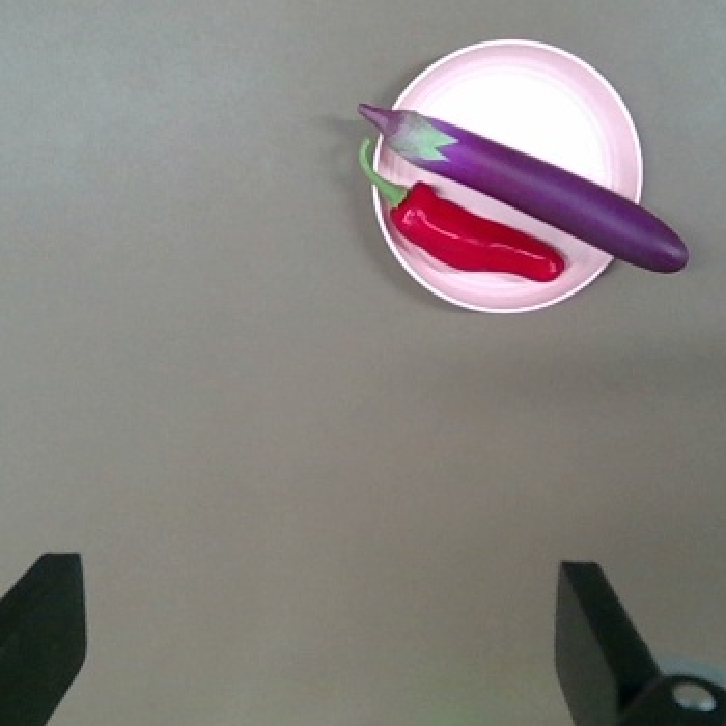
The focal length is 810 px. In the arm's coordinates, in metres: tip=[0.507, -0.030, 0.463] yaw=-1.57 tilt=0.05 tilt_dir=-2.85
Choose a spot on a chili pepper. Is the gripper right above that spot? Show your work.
Chili pepper: at (469, 243)
Spot straight below the gripper: (349, 301)
Offset right in the image ≈ 0.089 m
Offset up in the image ≈ 0.047 m
Image right, in the arm's axes = (cos(yaw), sin(yaw)) = (cos(-1.57), sin(-1.57)) = (0.001, -1.000)
Image up, in the arm's axes = (-sin(yaw), cos(yaw)) = (1.000, 0.001)
Move = offset right × image right + offset up × image up = 0.089 × (0.001, -1.000) + 0.047 × (1.000, 0.001) = (0.047, -0.089) m
Goal = tip + move = (0.507, -0.030) + (0.047, -0.089) = (0.554, -0.119) m
Distance to move = √(0.047² + (-0.089)²) = 0.101 m
Lined up (within 0.02 m)? 0.101 ≥ 0.02, so no
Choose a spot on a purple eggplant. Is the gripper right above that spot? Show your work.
Purple eggplant: at (444, 150)
Spot straight below the gripper: (349, 301)
Offset right in the image ≈ 0.069 m
Offset up in the image ≈ 0.112 m
Image right, in the arm's axes = (cos(yaw), sin(yaw)) = (cos(-1.57), sin(-1.57)) = (0.001, -1.000)
Image up, in the arm's axes = (-sin(yaw), cos(yaw)) = (1.000, 0.001)
Move = offset right × image right + offset up × image up = 0.069 × (0.001, -1.000) + 0.112 × (1.000, 0.001) = (0.112, -0.069) m
Goal = tip + move = (0.507, -0.030) + (0.112, -0.069) = (0.619, -0.099) m
Distance to move = √(0.112² + (-0.069)²) = 0.132 m
Lined up (within 0.02 m)? 0.132 ≥ 0.02, so no
